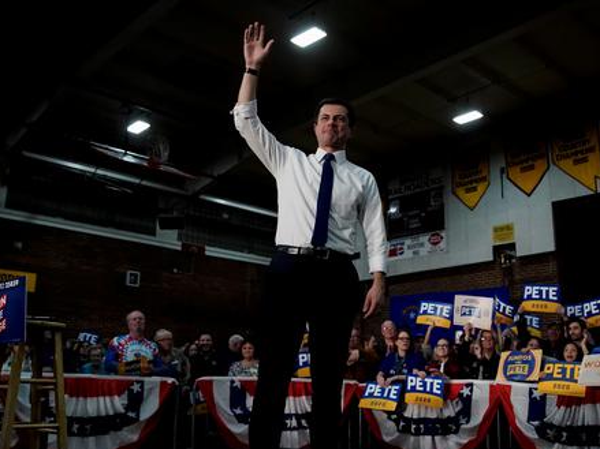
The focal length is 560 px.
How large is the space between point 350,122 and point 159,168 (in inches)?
361

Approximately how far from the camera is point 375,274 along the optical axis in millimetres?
2292

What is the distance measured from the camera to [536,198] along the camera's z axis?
1000cm

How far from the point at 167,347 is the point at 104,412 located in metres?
1.74

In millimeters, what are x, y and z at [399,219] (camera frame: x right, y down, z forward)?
(2195, -122, 12228)

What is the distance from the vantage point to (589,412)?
455cm

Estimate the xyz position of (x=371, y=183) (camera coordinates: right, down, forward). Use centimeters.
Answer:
(32, -18, 248)

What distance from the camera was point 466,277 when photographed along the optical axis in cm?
1071

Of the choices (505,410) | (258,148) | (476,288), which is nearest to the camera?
(258,148)

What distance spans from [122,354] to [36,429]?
3779 mm

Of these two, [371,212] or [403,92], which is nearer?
[371,212]

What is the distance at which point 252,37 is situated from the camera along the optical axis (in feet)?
7.85

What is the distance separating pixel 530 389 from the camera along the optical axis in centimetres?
493

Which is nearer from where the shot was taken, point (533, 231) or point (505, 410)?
point (505, 410)

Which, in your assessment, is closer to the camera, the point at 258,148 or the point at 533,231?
the point at 258,148

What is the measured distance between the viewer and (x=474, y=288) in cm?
1054

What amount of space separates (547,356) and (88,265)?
9.15 metres

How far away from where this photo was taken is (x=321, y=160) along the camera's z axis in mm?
2376

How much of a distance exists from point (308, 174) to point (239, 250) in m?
11.7

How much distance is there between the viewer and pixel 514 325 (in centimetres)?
699

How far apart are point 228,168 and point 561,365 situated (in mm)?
8110

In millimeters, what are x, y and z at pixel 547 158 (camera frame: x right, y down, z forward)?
(4516, -1205, 10016)

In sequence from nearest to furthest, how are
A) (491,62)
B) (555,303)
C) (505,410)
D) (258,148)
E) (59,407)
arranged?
1. (258,148)
2. (59,407)
3. (505,410)
4. (555,303)
5. (491,62)
